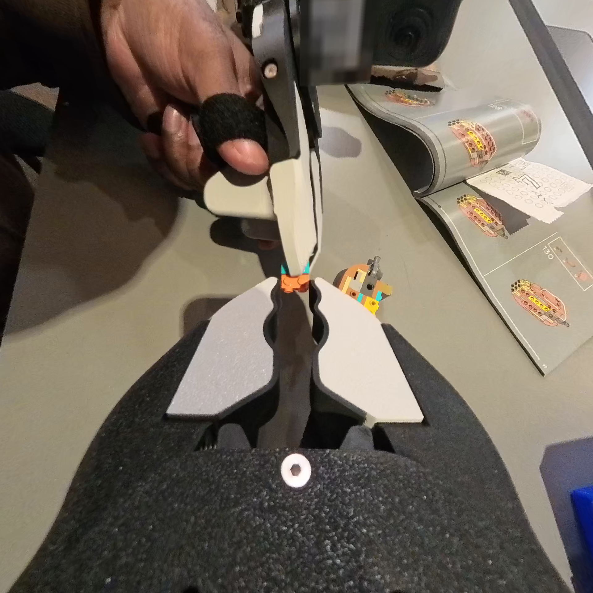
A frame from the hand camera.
How far away does the white sheet at [529, 189] sit from the point where this was shot? Give it in centimetres. Digits only. Answer: 23.9
Is the open instruction booklet at [481, 224] more than 20 centimetres from where the picture was taken? Answer: yes
Which has the larger distance to the camera, pixel [34, 338] or pixel [174, 458]? Answer: pixel [34, 338]
Estimate how far the white sheet at [529, 189] lies from the open instruction booklet at [481, 224] in the physical scene. Give it in centimetres. Digits only. Answer: 6.0
distance from pixel [201, 73] to pixel [275, 167]? Give it in centimetres. Digits only. Answer: 5.9
Which is the closer of the two, pixel [125, 359] or pixel [239, 513]? Answer: pixel [239, 513]
Distance from camera: which is greater, pixel [275, 167] or pixel [568, 433]? Answer: pixel [568, 433]
I'm wondering how far pixel [239, 513] is from pixel [568, 433]. Give it in centimetres. Digits only. Answer: 28.5
